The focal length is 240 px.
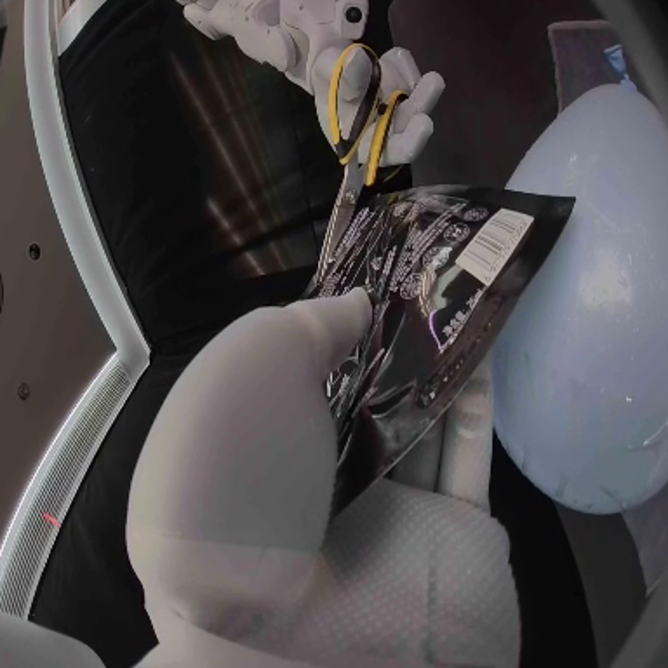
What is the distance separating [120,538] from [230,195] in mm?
1269

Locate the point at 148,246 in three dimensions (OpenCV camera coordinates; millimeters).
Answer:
(-1025, -416, 1034)

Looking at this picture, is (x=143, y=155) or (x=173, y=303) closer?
(x=143, y=155)

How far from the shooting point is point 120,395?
1018 millimetres

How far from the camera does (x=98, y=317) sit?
3.011 ft

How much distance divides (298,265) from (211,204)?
0.502 metres

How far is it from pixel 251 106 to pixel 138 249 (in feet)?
2.951

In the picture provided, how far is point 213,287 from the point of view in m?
1.163

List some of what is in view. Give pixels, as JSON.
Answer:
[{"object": "packet", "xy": [423, 305]}, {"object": "scissors", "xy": [355, 131]}]

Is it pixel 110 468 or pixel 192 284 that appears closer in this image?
pixel 110 468

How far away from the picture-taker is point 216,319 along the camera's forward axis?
4.081 ft

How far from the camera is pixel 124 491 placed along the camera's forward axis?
64.5 centimetres

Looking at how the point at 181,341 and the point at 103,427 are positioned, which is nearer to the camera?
the point at 103,427

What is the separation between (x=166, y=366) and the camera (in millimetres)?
1231

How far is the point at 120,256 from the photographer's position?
1.044m

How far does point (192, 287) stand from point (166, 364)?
0.458 meters

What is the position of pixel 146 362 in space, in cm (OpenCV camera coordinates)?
(-125.8, 14.5, 127.1)

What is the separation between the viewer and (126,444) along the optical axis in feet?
2.724
